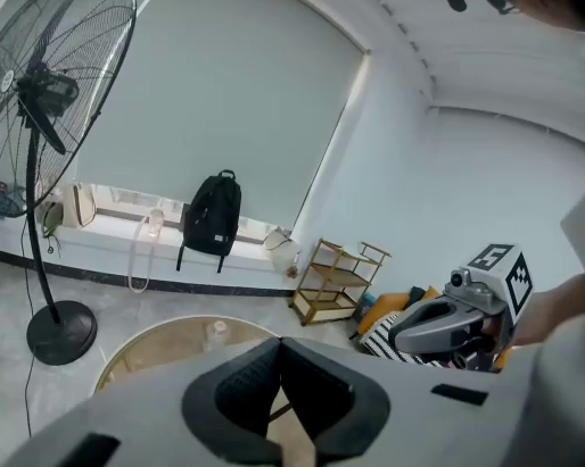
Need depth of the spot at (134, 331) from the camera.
62.0 centimeters.
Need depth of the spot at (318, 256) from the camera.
159.6 centimeters.
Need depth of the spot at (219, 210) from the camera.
103.6 centimeters.
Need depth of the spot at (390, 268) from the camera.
180.3 centimeters.
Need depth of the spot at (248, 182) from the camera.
123.1 centimeters.
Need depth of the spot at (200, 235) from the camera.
99.4 centimeters.
